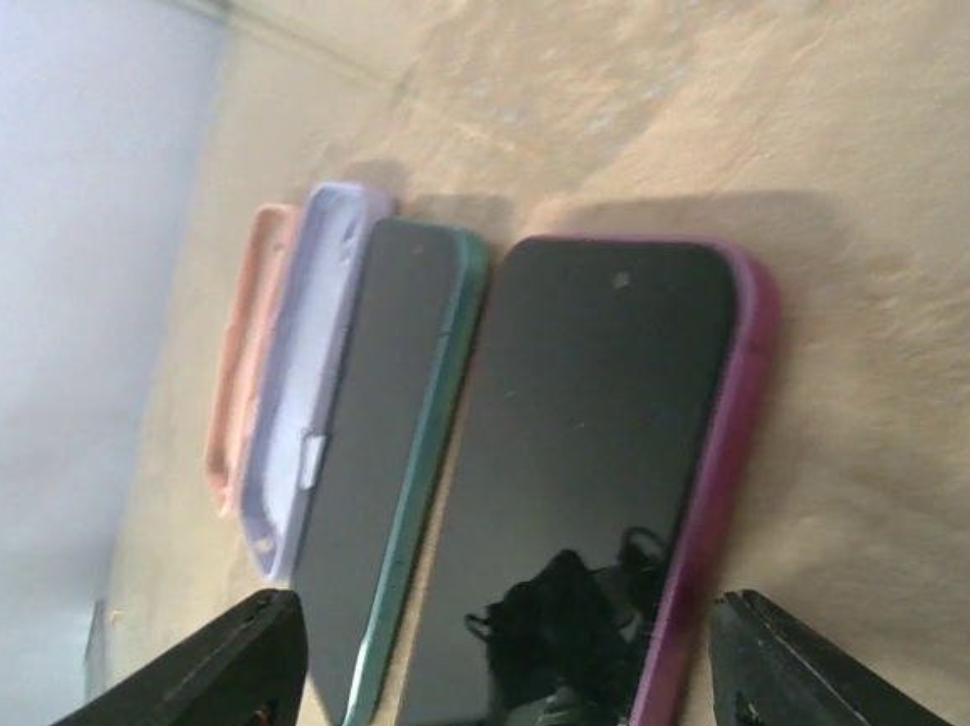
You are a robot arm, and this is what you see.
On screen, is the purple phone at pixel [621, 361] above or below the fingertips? above
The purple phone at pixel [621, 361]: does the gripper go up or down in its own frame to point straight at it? up
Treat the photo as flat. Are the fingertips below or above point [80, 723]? above
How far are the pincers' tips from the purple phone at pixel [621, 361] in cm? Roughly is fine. 5 cm
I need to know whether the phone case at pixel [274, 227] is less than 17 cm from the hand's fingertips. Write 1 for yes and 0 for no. 0
